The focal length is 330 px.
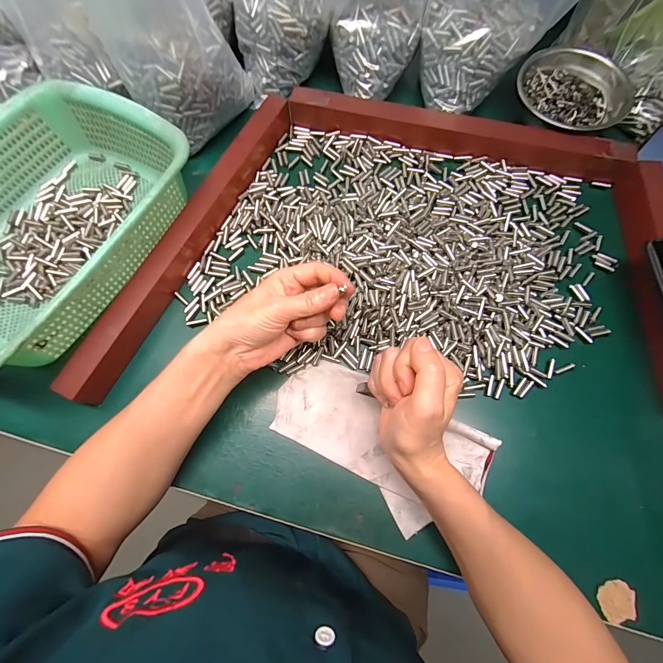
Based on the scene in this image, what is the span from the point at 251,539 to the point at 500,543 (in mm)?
260

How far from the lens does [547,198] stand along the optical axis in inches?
15.20

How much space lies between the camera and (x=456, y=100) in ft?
1.302

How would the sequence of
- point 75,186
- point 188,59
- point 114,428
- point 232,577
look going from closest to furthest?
1. point 232,577
2. point 114,428
3. point 188,59
4. point 75,186

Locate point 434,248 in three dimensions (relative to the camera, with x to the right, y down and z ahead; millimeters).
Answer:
(109, -88, 348)

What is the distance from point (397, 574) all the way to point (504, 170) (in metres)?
0.517

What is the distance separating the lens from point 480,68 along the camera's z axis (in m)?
0.372

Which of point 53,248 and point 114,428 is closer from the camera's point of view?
point 114,428

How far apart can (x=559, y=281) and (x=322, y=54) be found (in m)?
0.408

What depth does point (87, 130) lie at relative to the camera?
39.0 centimetres

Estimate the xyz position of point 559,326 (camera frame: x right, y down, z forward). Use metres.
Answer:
(0.234, -0.005, 0.337)

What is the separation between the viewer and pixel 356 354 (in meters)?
0.333

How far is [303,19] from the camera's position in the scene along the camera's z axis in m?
0.373

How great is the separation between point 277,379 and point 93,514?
173mm

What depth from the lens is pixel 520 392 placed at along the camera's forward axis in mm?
318

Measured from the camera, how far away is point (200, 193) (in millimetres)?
358

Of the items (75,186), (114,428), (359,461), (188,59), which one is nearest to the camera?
(114,428)

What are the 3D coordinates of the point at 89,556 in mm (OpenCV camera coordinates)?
(-181, 168, 246)

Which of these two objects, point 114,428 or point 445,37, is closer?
point 114,428

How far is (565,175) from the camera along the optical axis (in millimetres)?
394

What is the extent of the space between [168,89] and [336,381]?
345 mm

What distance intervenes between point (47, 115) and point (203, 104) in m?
0.177

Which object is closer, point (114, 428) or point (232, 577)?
point (232, 577)
